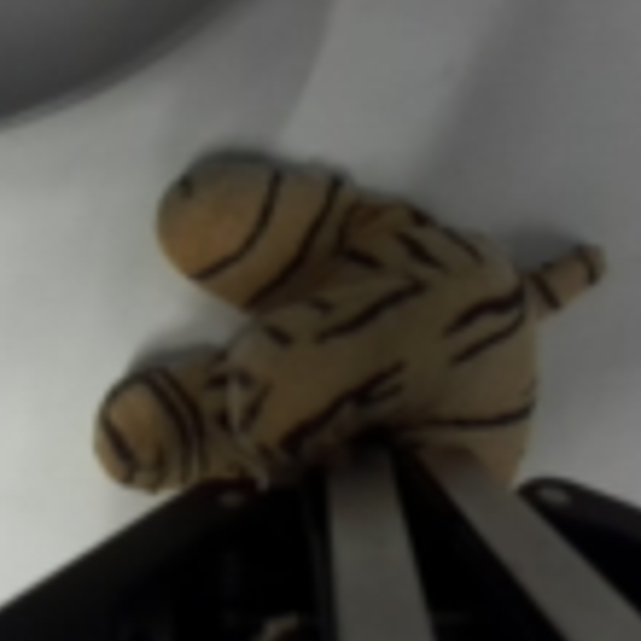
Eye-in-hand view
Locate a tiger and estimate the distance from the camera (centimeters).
column 335, row 358, 12.2 cm
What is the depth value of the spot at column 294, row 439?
~12.0 cm
